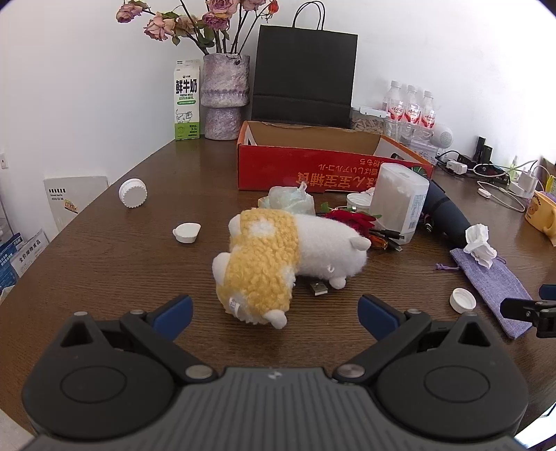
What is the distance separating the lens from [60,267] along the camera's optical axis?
8.26 inches

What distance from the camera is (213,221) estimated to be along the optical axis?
307 mm

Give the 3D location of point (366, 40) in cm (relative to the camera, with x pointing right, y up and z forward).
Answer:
(26.7, 57.0, 57.9)

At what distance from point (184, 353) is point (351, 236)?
6.71 inches

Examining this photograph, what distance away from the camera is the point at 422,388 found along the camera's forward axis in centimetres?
4.7

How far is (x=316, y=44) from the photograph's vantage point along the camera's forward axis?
20.52 inches

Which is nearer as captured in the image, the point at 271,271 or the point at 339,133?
the point at 271,271

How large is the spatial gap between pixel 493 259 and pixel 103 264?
0.48m

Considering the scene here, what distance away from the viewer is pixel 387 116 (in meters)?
0.60

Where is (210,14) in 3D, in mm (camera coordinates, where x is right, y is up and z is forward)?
(-142, 475, 400)

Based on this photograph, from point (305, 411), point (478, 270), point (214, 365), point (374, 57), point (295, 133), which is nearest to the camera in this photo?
point (305, 411)

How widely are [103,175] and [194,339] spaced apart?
0.94 metres

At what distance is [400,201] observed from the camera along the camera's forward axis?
10.43 inches

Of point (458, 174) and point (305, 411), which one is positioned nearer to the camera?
point (305, 411)

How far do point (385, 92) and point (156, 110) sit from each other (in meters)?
0.73

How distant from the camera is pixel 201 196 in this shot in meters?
0.36

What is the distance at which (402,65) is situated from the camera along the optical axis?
609 millimetres
